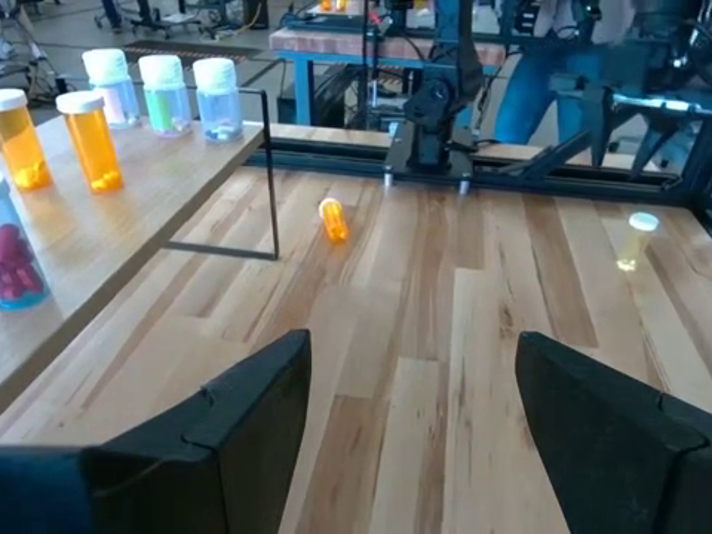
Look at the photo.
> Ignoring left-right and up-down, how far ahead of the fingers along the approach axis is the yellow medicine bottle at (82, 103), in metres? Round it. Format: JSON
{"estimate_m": 0.22}
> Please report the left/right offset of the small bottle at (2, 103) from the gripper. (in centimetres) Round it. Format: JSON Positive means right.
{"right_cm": -25}
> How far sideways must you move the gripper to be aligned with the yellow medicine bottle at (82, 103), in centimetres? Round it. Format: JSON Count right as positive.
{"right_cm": -20}
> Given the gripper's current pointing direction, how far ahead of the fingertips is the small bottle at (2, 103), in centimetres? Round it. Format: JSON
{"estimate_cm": 22}
